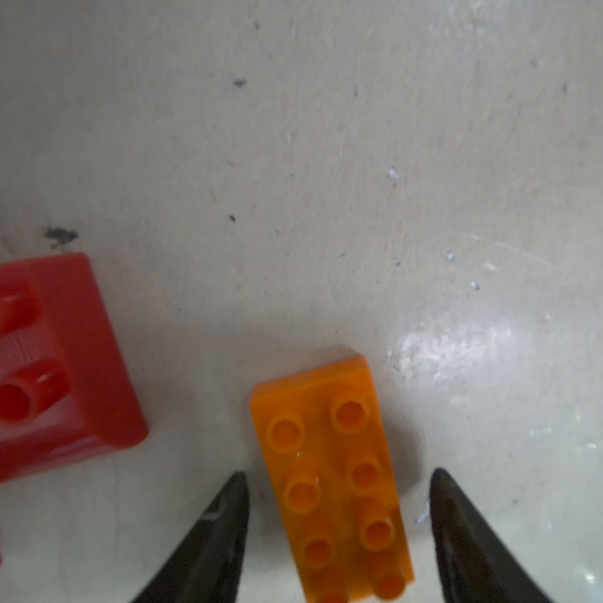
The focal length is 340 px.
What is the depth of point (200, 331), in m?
0.089
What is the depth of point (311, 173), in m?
0.085
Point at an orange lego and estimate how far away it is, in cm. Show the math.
Position in the image: (315, 413)
Edge pixels: (279, 505), (392, 473)
Size in pixels = sqrt((392 - 279)^2 + (505 - 473)^2) = 117 px
Physical size: about 3.0 cm
Depth = focal length * physical size / size in pixels = 340 * 3.0 / 117 = 8.7 cm
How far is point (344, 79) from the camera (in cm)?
8.2
